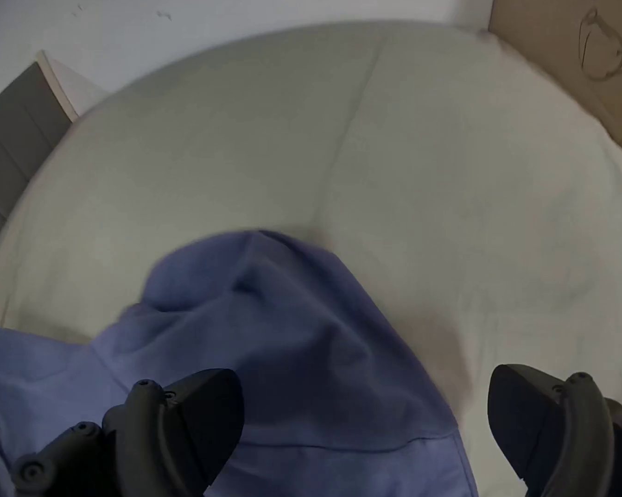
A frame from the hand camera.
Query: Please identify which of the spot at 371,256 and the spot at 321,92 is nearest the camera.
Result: The spot at 371,256
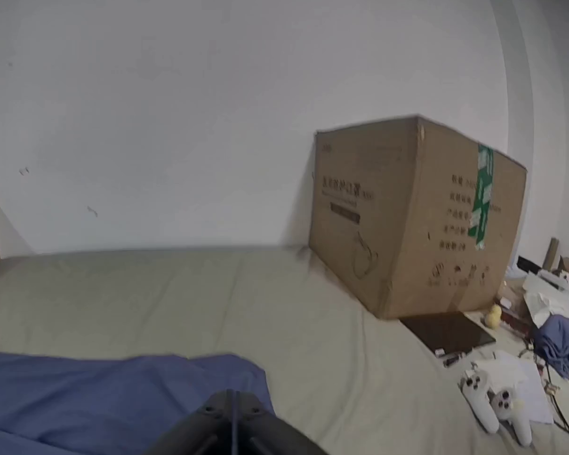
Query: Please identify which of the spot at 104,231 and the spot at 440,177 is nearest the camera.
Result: The spot at 440,177
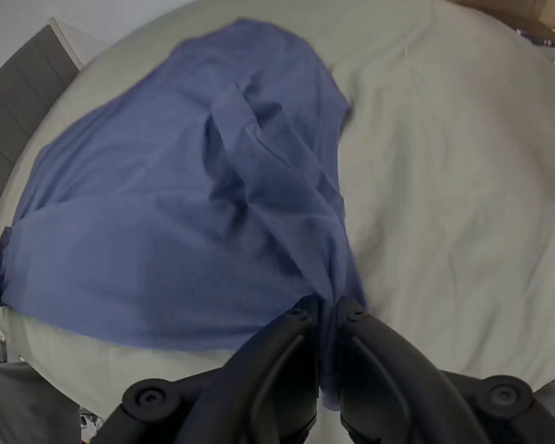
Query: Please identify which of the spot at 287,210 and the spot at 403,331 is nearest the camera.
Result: The spot at 403,331
